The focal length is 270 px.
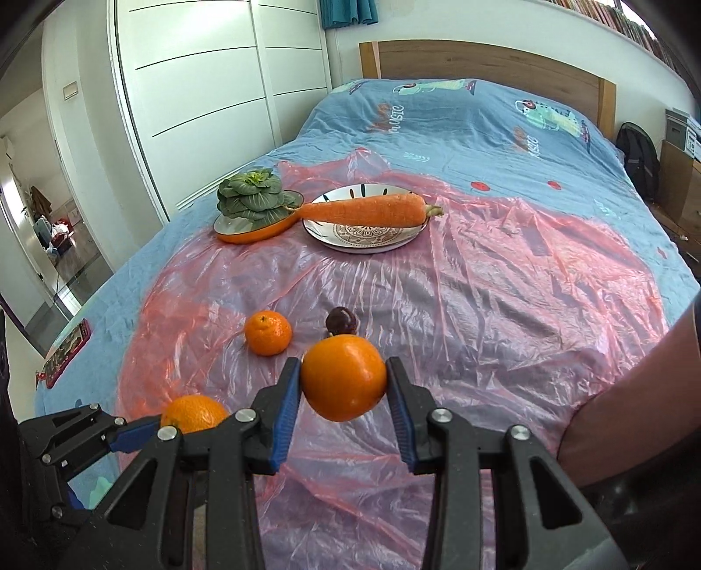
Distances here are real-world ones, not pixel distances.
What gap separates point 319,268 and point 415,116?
86.0cm

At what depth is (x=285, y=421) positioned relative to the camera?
8.2 centimetres

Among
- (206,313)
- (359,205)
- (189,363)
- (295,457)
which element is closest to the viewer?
(295,457)

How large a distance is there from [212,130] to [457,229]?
41.60 inches

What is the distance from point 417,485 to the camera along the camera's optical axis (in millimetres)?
152

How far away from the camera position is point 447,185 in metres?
0.416

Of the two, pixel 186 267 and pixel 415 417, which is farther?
pixel 186 267

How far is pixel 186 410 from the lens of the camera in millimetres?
114

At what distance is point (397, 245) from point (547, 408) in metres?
0.260

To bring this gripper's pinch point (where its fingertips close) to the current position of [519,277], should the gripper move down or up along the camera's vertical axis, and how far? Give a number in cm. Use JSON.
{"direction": "up", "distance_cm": 5.6}

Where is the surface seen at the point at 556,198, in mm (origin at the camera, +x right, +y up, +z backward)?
(465, 207, -420)

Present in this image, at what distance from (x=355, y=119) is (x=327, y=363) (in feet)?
3.555

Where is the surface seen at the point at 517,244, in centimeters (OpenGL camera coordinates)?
(24.4, 7.0, -31.5)

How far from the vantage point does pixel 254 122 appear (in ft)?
3.420

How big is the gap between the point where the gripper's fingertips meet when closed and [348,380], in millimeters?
28

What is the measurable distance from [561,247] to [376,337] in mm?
311

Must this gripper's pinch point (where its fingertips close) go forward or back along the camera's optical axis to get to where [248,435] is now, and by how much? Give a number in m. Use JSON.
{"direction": "back", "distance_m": 0.058}

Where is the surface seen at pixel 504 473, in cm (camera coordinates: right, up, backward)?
(4.8, -5.3, -5.6)

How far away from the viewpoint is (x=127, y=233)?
103.5 cm

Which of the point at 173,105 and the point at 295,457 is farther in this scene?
the point at 173,105

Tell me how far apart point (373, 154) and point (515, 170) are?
0.378 m

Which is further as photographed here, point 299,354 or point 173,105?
point 173,105

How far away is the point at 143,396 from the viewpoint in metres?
0.216

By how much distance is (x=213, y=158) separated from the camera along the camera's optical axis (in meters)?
0.938

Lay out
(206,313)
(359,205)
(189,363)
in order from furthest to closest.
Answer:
(359,205), (206,313), (189,363)

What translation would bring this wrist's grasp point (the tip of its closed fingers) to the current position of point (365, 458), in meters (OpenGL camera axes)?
(0.016, -0.086, -0.045)

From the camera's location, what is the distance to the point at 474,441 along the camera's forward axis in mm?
63
